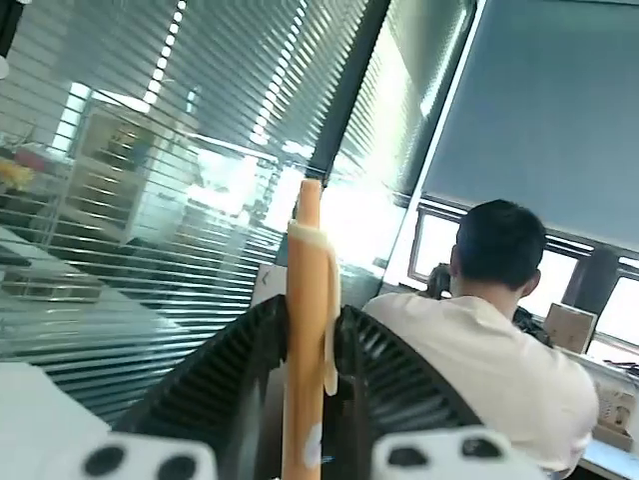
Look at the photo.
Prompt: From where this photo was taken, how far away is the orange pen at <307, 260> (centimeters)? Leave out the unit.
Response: 12.8

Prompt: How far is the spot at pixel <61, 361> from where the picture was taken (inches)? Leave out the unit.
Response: 33.1

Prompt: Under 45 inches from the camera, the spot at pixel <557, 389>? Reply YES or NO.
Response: YES

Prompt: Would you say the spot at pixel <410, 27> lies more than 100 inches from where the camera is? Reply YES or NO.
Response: NO

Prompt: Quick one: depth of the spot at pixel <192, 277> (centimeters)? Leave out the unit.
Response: 104.7

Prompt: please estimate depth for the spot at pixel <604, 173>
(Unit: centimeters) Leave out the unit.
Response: 181.6

